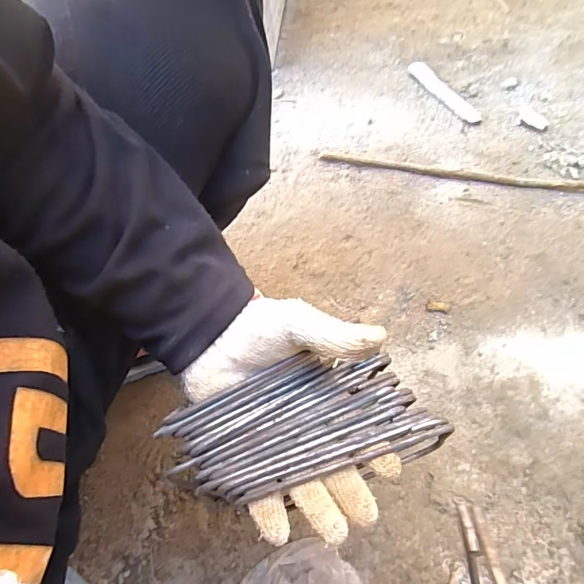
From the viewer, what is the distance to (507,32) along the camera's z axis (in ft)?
2.383

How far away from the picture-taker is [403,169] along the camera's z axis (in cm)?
63.6

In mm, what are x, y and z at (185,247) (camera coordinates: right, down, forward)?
(-66, -27, 278)

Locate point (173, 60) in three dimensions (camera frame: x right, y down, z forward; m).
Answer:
(-0.076, -0.150, 0.300)

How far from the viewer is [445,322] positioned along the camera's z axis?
1.777 feet

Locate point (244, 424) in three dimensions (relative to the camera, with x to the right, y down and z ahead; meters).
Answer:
(-0.030, 0.086, 0.269)

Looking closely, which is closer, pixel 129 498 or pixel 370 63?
pixel 129 498

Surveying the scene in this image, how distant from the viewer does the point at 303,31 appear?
78.7 cm

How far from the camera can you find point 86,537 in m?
0.429

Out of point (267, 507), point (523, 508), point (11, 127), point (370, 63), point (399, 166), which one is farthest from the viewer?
point (370, 63)

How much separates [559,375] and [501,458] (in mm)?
135

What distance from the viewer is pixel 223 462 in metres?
0.266

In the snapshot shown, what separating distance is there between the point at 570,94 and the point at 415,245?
0.360 metres

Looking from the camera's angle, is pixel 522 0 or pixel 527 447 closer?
pixel 527 447

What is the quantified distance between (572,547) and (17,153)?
59.6 cm

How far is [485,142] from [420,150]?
0.099 m

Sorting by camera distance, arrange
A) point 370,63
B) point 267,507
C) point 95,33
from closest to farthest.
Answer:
point 267,507 → point 95,33 → point 370,63

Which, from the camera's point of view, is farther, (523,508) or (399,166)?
(399,166)

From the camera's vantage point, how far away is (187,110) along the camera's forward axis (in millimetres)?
313

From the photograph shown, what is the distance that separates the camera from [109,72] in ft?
0.983

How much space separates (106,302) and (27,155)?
87mm

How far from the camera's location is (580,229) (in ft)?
1.913

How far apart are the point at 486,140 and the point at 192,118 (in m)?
0.504
